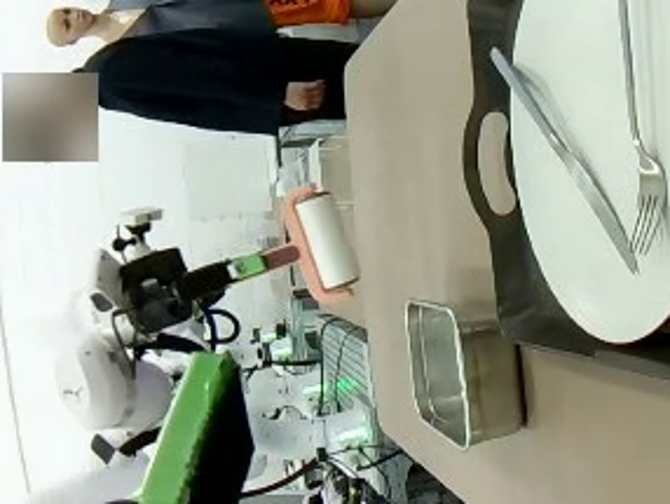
1. depth from camera for the plate at pixel (x=565, y=17)
About 51.7 cm.
2. Find the depth of the spot at pixel (x=104, y=338).
About 97.2 cm.
3. From the camera, how far is the spot at pixel (x=575, y=85)?
About 52.5 cm.
4. What's farther from the viewpoint: the spot at pixel (x=397, y=495) or the spot at pixel (x=584, y=179)?
The spot at pixel (x=397, y=495).
5. What depth would a depth sensor at the camera report for the spot at pixel (x=607, y=240)?
About 51.3 cm.
